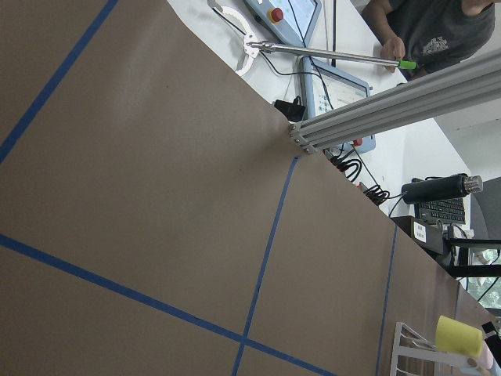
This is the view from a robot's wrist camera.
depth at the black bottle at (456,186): 1.088 m
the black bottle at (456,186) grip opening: 0.066 m
